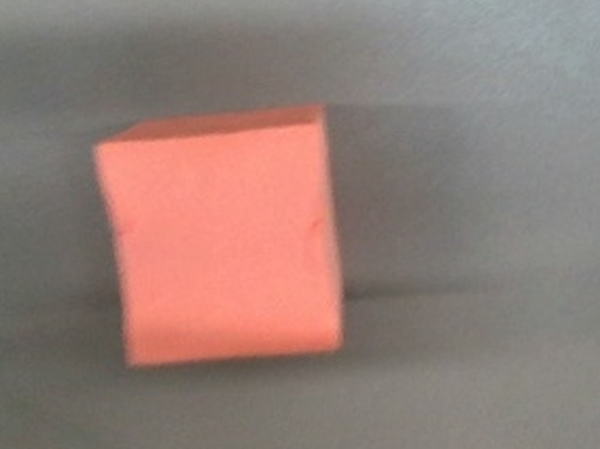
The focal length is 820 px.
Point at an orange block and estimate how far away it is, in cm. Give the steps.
Location: (217, 198)
Endpoints: (115, 248), (334, 226)
Span in pixels = sqrt((334 - 115)**2 + (248 - 226)**2) = 220 px
Real span ~ 6.2 cm
Distance from the camera = focal length * real span / span in pixels = 820 * 6.2 / 220 = 23.1 cm
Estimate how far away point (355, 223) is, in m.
0.28
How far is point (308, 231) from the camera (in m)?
0.23
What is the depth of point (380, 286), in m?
0.29
